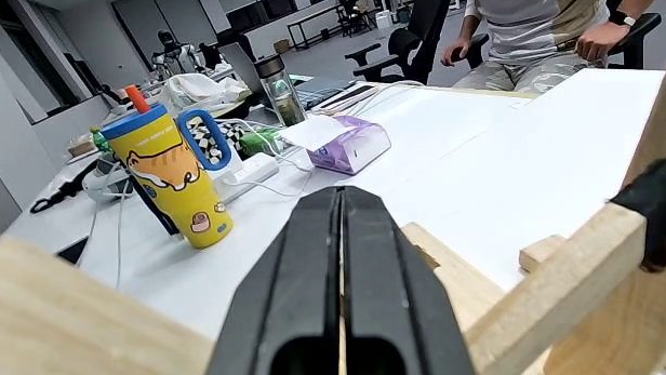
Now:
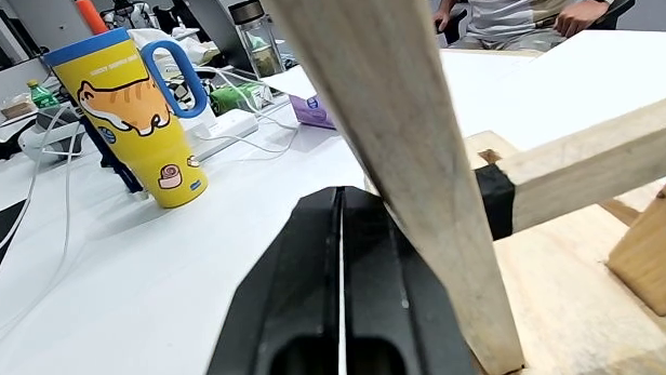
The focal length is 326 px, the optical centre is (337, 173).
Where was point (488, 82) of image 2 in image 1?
[483, 127]
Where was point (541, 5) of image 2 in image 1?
[561, 29]
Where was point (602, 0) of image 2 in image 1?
[622, 23]
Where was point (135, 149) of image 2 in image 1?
[172, 201]
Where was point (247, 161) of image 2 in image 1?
[266, 204]
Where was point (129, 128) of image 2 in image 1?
[166, 185]
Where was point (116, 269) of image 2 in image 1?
[155, 304]
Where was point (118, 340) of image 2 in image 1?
hidden
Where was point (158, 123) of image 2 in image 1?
[190, 179]
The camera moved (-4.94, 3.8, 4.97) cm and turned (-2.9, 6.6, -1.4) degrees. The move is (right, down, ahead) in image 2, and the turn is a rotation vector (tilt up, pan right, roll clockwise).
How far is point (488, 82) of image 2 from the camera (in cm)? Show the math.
Match in image 1: (483, 127)
Lens distortion: small
With the camera's turn undone = (483, 127) rotated by (2.9, -6.6, 1.4) degrees = (442, 115)
Shift in x = 442 - 488 = -46 px
Pixels from centre = 442 - 337 = 105 px
Depth = (focal length · move right - pixels from centre · move ahead) / shift = (326 · (-4.94) - 105 · 4.97) / (-46) = (-1610.44 - 521.85) / (-46) = -2132.29 / (-46) = 46.4 cm
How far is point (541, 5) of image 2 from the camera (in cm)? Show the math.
Match in image 1: (561, 29)
Lens distortion: small
With the camera's turn undone = (561, 29) rotated by (2.9, -6.6, 1.4) degrees = (517, 25)
Shift in x = 517 - 541 = -24 px
Pixels from centre = 517 - 337 = 180 px
Depth = (focal length · move right - pixels from centre · move ahead) / shift = (326 · (-4.94) - 180 · 4.97) / (-24) = (-1610.44 - 894.6) / (-24) = -2505.04 / (-24) = 104.4 cm
